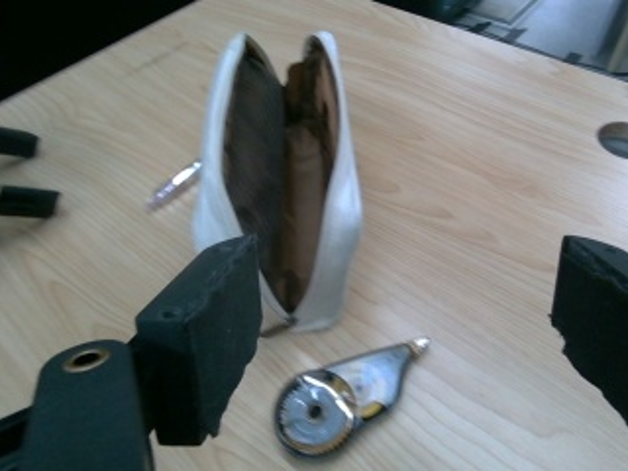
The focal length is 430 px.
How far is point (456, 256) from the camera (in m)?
0.31
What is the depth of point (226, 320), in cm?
7.6
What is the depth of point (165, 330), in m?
0.06
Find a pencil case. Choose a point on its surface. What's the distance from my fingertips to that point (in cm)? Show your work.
Where the fingertips would meet: pixel (405, 260), depth ≈ 11.2 cm
Pencil case: pixel (279, 177), depth ≈ 29.0 cm
Ahead = object depth − fingertip depth = 29.0 − 11.2 = 17.8 cm
Right of the fingertips ≈ -7.1 cm
Down from the fingertips ≈ -4.6 cm
Straight-line distance = √(ahead² + right² + down²) = √(17.8² + (-7.1)² + (-4.6)²) = 19.7 cm
